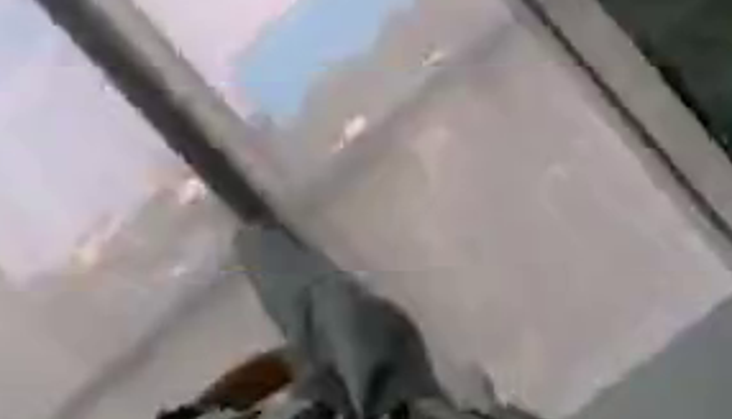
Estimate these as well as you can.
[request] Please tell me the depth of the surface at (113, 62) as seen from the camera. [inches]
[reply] 69.6
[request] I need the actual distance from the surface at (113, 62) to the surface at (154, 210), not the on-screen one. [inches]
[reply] 13.3
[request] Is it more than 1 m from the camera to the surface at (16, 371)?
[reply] yes
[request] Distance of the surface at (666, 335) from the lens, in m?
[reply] 1.850
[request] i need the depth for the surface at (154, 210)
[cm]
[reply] 186.2
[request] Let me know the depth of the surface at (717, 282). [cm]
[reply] 181.6
